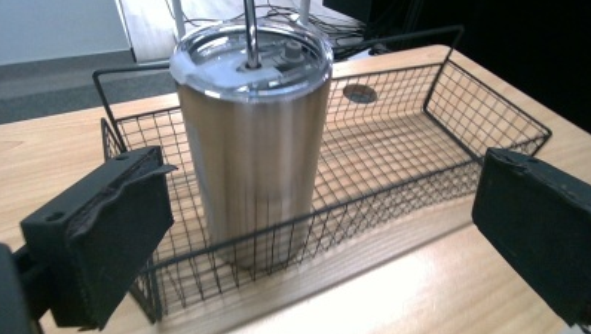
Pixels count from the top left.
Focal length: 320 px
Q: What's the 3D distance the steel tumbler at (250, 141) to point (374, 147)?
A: That's roughly 24cm.
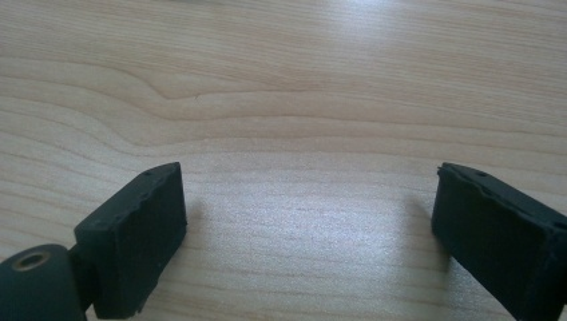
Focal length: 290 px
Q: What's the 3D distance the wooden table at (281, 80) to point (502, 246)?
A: That's roughly 10cm.
